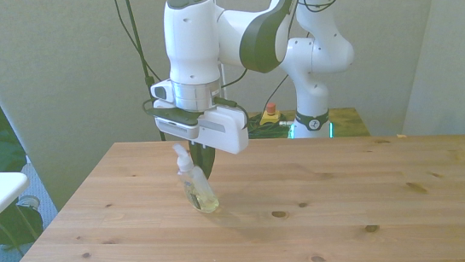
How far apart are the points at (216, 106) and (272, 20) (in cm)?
17.2
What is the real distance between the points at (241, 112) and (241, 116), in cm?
0.8
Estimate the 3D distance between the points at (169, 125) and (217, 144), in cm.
11.4
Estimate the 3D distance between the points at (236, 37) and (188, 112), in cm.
15.3
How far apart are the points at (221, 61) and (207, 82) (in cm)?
6.8
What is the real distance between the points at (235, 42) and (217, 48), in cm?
3.3
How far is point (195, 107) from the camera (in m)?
0.576
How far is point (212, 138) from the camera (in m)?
0.616
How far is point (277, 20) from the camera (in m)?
0.560
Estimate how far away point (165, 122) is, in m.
0.659
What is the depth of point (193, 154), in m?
0.676
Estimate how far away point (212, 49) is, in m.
0.544
